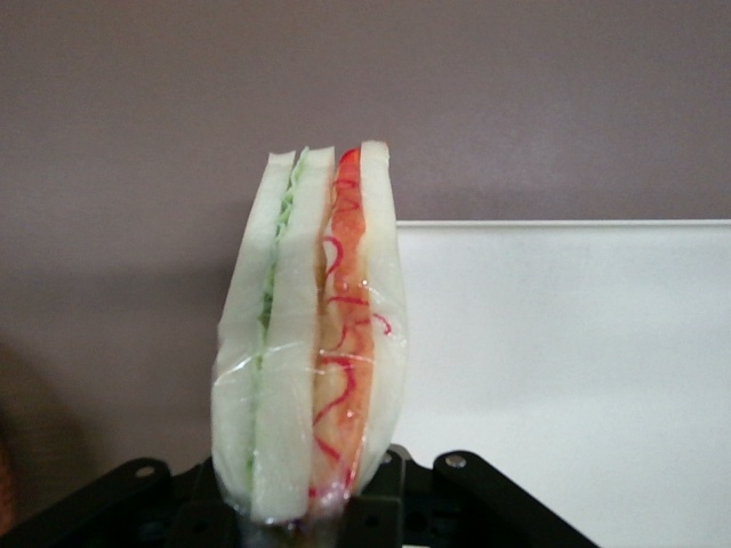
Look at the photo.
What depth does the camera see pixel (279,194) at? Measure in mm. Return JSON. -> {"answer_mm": 167}
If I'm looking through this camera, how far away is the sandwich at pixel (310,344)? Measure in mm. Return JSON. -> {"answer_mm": 121}
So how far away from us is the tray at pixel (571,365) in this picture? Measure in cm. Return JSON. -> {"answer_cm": 31}
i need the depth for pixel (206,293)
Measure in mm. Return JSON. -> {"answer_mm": 304}
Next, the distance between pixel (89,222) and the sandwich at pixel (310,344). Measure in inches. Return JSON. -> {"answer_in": 10}
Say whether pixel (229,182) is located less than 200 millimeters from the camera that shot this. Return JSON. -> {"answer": false}
